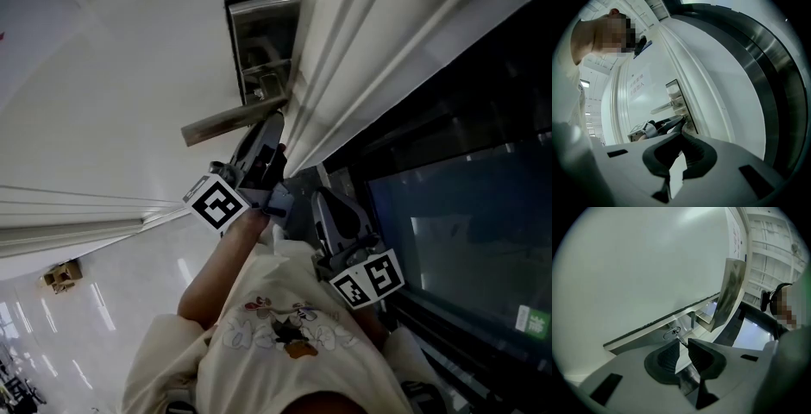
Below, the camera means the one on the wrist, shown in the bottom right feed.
(1) Report the depth value at the spot at (692, 255).
Solution: About 76 millimeters.
(2) How much is the distance from the spot at (658, 302) to the spot at (686, 337)?
Solution: About 118 millimeters.
(3) which is deeper the spot at (661, 290) or the spot at (713, 280)
Solution: The spot at (713, 280).
(4) If I'm looking through this camera, how far away is the spot at (712, 262)?
Solution: About 105 millimeters.
(5) Depth of the spot at (658, 302) from the viewer?
Solution: About 81 millimeters.
(6) how far is the spot at (712, 262) from the spot at (721, 272) in real life
Solution: About 61 millimeters.
